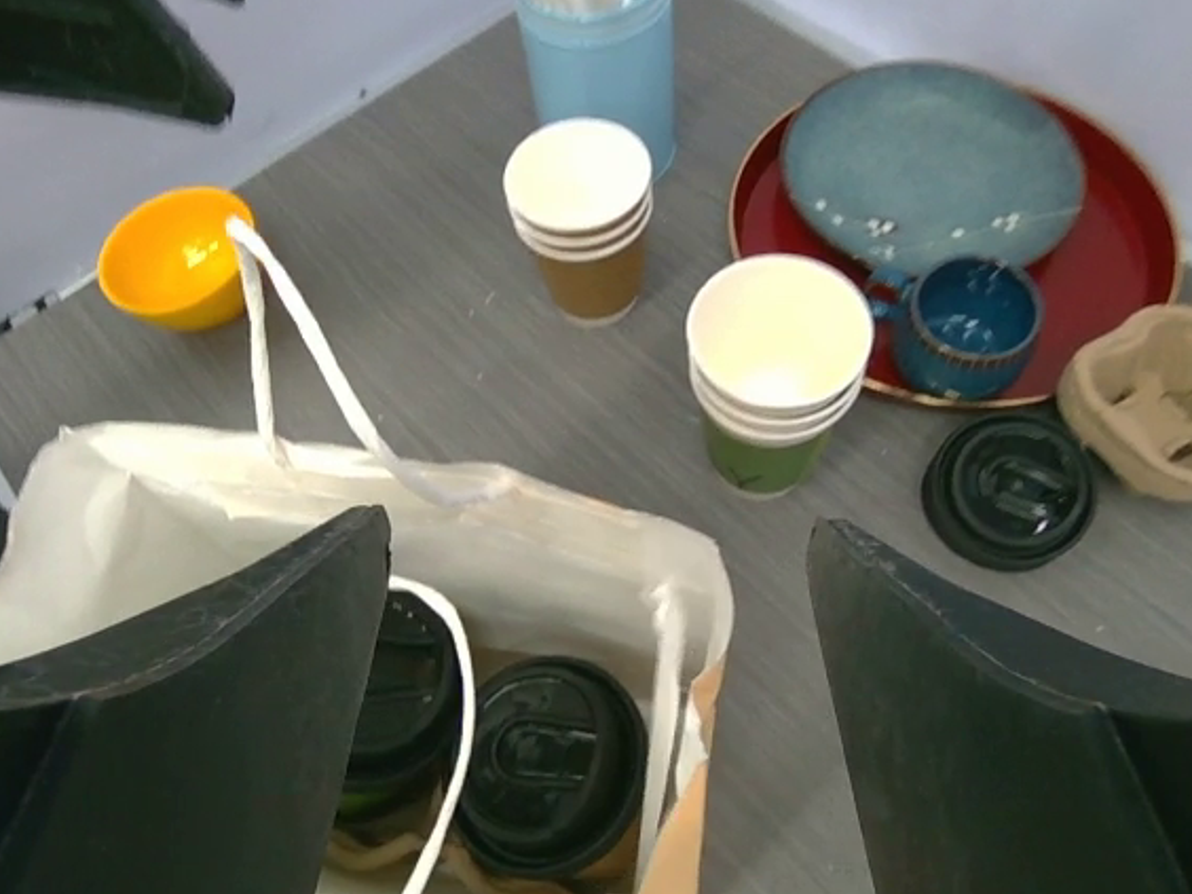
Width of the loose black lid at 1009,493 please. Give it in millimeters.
90 millimeters.
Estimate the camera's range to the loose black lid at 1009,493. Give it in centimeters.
46 centimeters.
